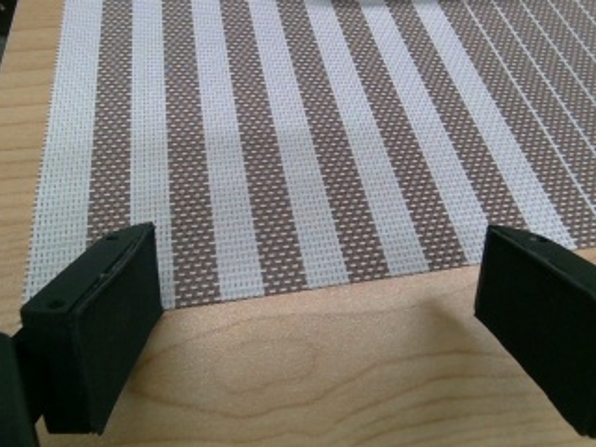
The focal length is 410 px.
[request] Checking: how far is the spot at column 509, row 36 from my camera right now? [inches] Tell me briefly.
[reply] The spot at column 509, row 36 has a depth from the camera of 6.4 in.
[request] Checking: how far is the spot at column 490, row 32 from my camera right now? [inches] Tell me briefly.
[reply] The spot at column 490, row 32 has a depth from the camera of 6.4 in.
[request] Checking: how far is the spot at column 222, row 90 from my camera right now? [inches] Tell me briefly.
[reply] The spot at column 222, row 90 has a depth from the camera of 5.4 in.
[request] Checking: how far is the spot at column 239, row 338 from my camera right now? [inches] Tell me briefly.
[reply] The spot at column 239, row 338 has a depth from the camera of 3.9 in.
[request] Checking: how far is the spot at column 528, row 265 from my camera right now? [inches] Tell me briefly.
[reply] The spot at column 528, row 265 has a depth from the camera of 3.0 in.
